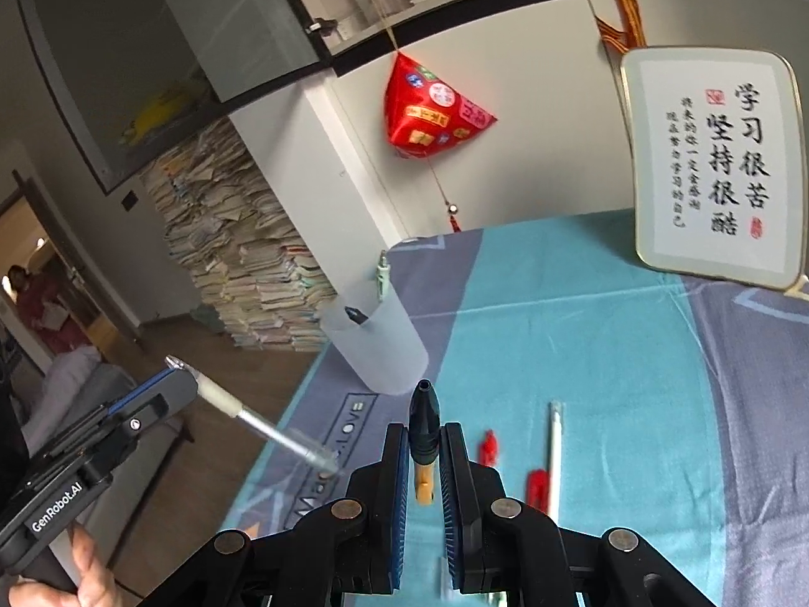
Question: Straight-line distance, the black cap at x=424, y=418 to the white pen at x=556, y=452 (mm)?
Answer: 180

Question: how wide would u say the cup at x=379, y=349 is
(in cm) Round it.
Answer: 7

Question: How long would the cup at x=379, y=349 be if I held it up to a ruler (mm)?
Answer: 120

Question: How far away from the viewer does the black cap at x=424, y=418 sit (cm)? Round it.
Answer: 12

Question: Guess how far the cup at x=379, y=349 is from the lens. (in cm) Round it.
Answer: 34

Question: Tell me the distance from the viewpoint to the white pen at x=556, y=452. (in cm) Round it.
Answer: 26

